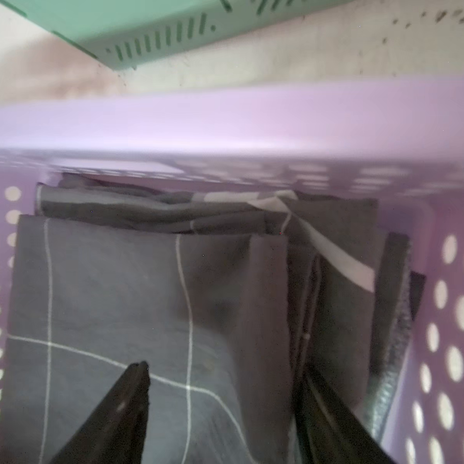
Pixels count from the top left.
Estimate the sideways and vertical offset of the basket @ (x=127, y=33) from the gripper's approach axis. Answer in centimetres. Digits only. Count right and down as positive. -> [-5.0, -11.2]
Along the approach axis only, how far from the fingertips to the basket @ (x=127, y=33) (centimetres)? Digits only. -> 8.8
